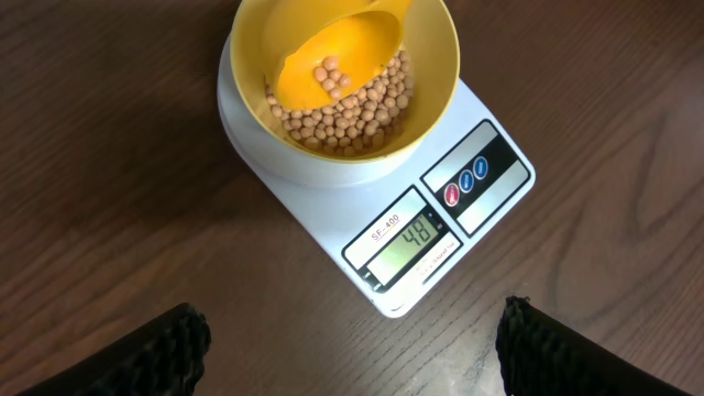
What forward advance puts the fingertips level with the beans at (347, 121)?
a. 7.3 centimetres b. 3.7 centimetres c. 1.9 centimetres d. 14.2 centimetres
d.

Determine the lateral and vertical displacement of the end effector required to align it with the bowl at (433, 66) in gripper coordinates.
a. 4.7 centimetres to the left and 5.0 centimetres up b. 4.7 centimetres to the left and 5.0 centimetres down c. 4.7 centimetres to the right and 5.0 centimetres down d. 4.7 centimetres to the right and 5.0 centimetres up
d.

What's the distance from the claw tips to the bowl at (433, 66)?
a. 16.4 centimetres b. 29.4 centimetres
a.

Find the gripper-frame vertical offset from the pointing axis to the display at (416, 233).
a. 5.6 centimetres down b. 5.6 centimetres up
a.

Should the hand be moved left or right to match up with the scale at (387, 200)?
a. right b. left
a.

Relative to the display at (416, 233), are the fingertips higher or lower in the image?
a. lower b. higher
a.

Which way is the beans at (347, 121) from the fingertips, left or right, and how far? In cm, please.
0.4 centimetres to the left

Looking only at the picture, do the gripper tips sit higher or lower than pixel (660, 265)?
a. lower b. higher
a.

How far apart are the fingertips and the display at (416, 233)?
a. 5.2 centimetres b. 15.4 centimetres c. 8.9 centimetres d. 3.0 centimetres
b.

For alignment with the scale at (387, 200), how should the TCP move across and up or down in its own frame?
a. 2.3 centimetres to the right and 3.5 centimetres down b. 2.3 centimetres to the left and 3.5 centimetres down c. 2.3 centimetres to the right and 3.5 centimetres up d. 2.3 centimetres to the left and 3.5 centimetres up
a.

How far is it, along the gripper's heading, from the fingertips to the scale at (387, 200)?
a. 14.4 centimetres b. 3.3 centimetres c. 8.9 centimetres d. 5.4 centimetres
a.

